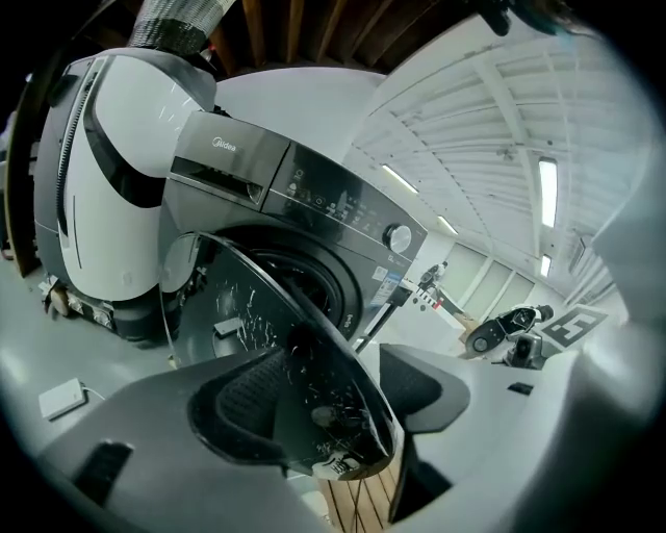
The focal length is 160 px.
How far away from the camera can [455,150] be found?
1.745 m

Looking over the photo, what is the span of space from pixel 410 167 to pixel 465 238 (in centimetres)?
372.7

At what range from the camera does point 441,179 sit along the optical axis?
279.5 centimetres

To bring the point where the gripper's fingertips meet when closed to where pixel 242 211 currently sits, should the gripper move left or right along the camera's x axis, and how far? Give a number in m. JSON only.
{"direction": "left", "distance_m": 0.165}

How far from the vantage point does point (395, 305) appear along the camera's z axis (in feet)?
3.558

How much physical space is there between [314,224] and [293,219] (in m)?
0.039

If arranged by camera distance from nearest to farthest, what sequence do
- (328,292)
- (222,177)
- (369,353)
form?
(222,177) < (328,292) < (369,353)

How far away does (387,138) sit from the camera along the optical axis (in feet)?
8.198

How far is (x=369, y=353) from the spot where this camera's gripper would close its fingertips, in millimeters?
1825

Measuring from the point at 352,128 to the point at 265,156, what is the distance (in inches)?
74.86

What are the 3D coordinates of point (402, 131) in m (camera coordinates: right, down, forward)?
(1.184, -2.377, 2.067)

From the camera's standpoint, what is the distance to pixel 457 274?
5.005m

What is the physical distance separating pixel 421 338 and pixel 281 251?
2825 millimetres

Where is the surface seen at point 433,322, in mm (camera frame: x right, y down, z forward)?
(1622, 867, 2230)

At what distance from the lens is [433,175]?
112.17 inches

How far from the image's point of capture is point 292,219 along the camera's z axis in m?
0.267

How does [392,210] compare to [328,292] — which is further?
[328,292]

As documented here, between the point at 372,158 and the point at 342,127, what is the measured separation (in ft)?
9.085

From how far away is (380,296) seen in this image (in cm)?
41.9

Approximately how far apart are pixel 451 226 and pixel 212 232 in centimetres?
619.2

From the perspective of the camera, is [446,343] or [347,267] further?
[446,343]

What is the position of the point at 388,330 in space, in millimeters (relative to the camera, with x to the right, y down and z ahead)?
(893, 1000, 2373)

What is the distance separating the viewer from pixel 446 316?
2270 millimetres

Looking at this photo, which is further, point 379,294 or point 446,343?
point 446,343

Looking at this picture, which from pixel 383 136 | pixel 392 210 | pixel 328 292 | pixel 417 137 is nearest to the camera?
pixel 392 210

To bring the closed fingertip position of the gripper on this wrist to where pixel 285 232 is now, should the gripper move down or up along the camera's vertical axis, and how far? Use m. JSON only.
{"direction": "up", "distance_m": 0.120}

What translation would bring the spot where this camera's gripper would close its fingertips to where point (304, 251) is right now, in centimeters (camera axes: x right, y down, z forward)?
(-6.6, -8.8, 19.6)
